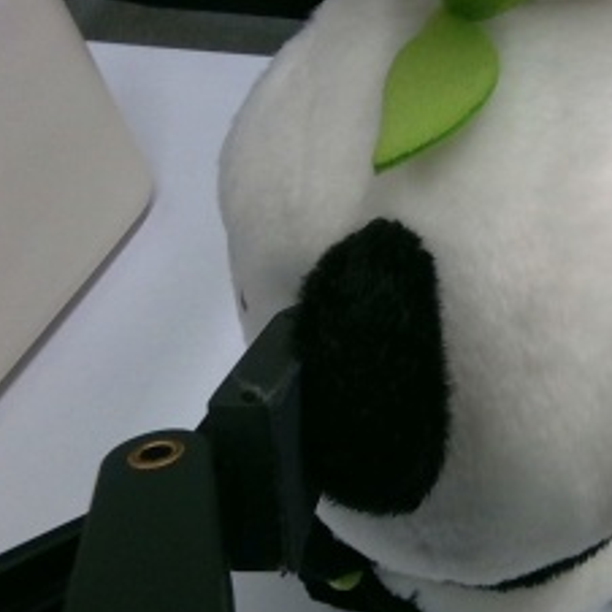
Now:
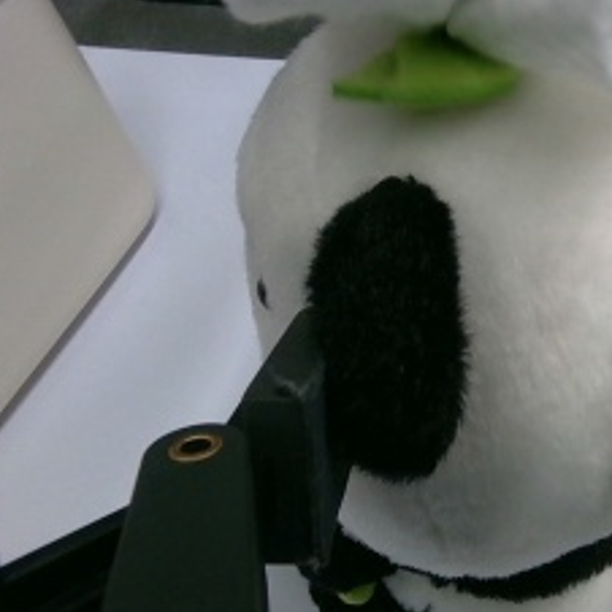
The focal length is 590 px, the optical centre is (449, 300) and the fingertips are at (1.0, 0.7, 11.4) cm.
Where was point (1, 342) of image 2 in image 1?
out of view
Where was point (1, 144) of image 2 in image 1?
[0, 124]
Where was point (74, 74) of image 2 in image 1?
[76, 59]
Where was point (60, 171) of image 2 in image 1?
[60, 153]
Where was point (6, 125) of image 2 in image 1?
[6, 106]
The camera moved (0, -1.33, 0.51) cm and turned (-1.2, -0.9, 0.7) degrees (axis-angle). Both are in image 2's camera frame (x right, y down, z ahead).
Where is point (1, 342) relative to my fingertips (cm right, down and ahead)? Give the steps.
Same point in image 1: out of view, so can't triangulate
Depth by eye ≈ 26.8 cm
Right of the camera ≈ -20.6 cm
Down from the camera ≈ 1.9 cm
Offset = (right, down, depth) − fingertips = (-20.6, 1.9, 26.8) − (1.0, 0.7, 11.4) = (-21.6, 1.2, 15.4) cm
Is that point where the fingertips would close? no
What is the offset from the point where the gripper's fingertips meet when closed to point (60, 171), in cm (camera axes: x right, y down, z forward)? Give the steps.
Same point in image 1: (60, 153)
Lens distortion: small
Corrected for the turn = (60, 153) rotated by (1.2, 0.9, -0.7) degrees = (69, 146)
Parallax in y = 146 − 171 = -25 px
Pixels from centre = 146 − 300 = -154 px
Depth = (focal length × move down − pixels from centre × move ahead) / parallax = (590 × (-1.33) − (-154) × 0.51) / (-25) = (-784.7 − (-78.54)) / (-25) = -706.16 / (-25) = 28.2 cm
Right of the camera ≈ -18.8 cm
Down from the camera ≈ -6.2 cm
Offset = (right, down, depth) − fingertips = (-18.8, -6.2, 28.2) − (1.0, 0.7, 11.4) = (-19.8, -6.9, 16.8) cm
Is that point where the fingertips would close? no
